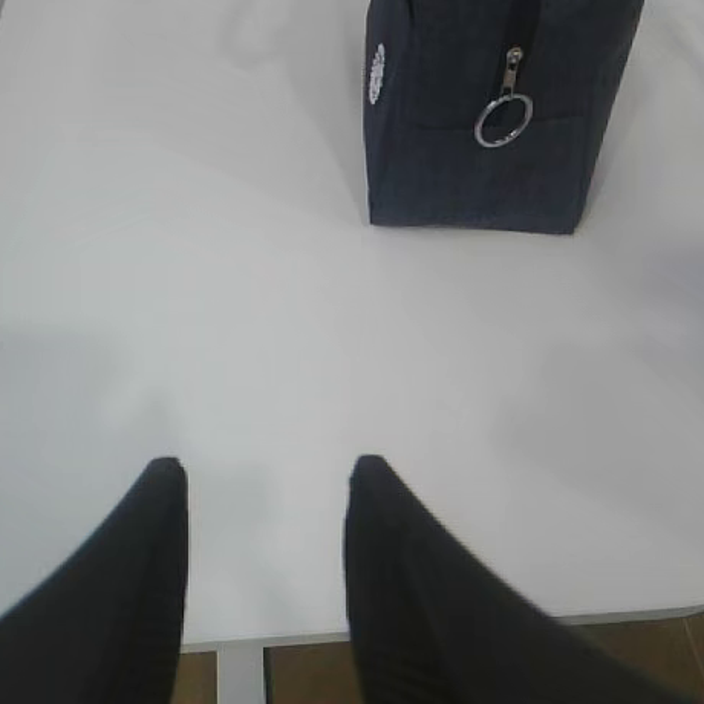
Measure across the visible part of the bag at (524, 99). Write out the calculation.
Real span ≈ 14.2 cm
Endpoints: (364, 94), (612, 102)
Span in the image = sqrt((612 - 364)^2 + (102 - 94)^2) = 248 px
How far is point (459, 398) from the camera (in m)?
0.391
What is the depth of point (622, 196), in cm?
46.2
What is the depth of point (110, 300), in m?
0.457
